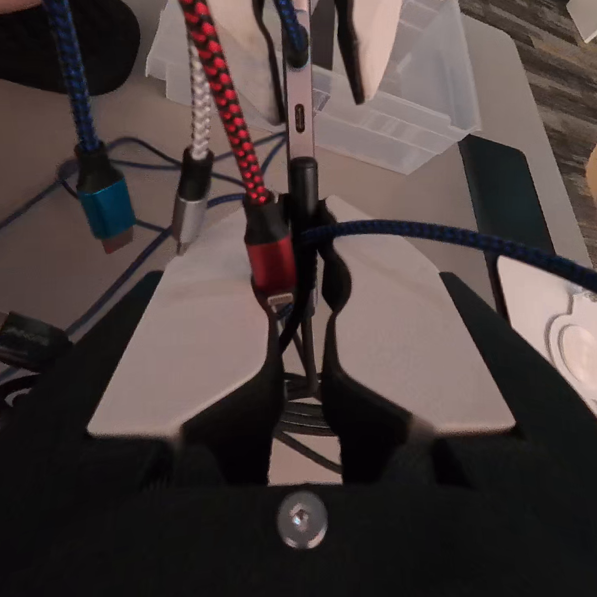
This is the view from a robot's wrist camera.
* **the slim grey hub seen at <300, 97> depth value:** 11.1 cm
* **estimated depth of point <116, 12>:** 35.3 cm
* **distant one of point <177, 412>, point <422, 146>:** point <422, 146>
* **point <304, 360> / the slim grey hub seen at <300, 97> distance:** 8.9 cm
